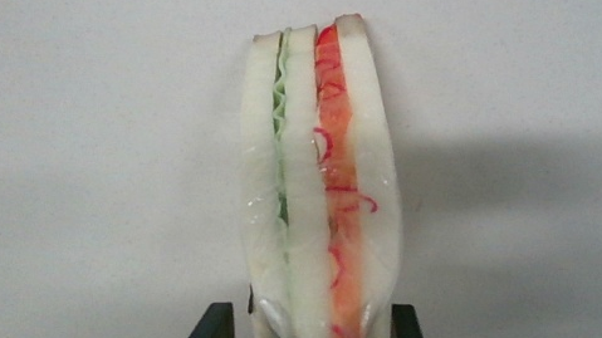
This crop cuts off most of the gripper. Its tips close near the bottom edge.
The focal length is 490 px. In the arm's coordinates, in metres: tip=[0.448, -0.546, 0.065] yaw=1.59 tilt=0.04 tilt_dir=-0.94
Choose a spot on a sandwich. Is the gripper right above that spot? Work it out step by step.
Sandwich: at (318, 226)
Where the gripper would land: (314, 326)
Offset right in the picture ~ 0.003 m
Offset up in the picture ~ 0.037 m
Picture right, in the arm's axes = (cos(yaw), sin(yaw)) = (cos(1.59), sin(1.59)) = (-0.019, 1.000)
Picture up, in the arm's axes = (-sin(yaw), cos(yaw)) = (-1.000, -0.019)
Move = offset right * picture right + offset up * picture up = 0.003 * (-0.019, 1.000) + 0.037 * (-1.000, -0.019) = (-0.037, 0.002) m
Target = tip + move = (0.448, -0.546) + (-0.037, 0.002) = (0.411, -0.544) m
Length of the move = sqrt((-0.037)**2 + 0.002**2) = 0.037 m
Lined up (within 0.02 m)? 0.037 >= 0.02, so no
